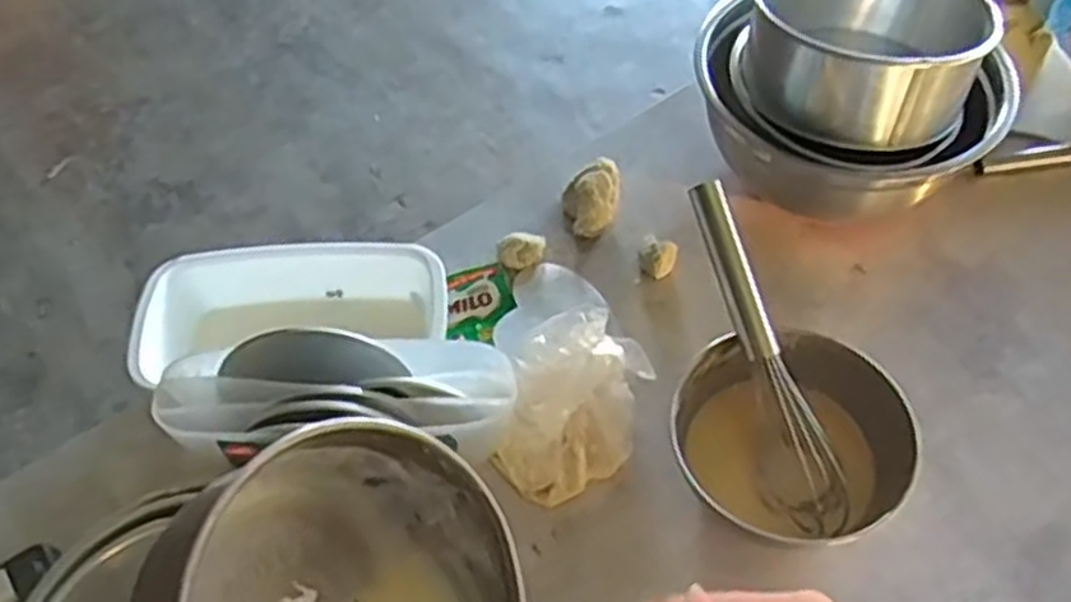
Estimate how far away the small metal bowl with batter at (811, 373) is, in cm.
65.2
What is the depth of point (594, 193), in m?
0.780
